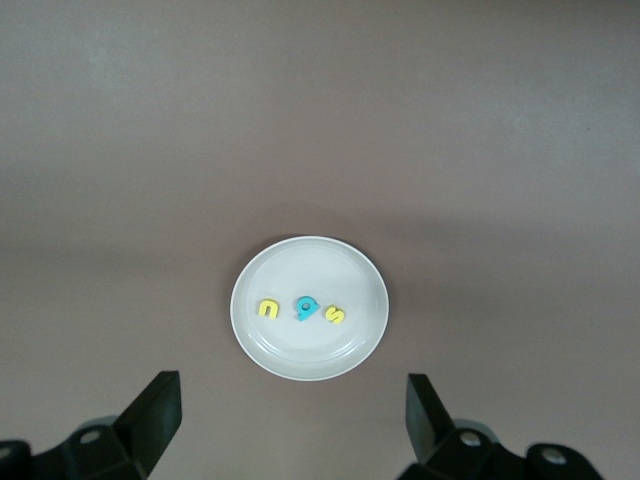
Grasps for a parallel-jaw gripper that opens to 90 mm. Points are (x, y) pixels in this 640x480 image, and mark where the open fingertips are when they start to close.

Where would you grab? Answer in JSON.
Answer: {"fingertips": [[225, 310], [286, 308]]}

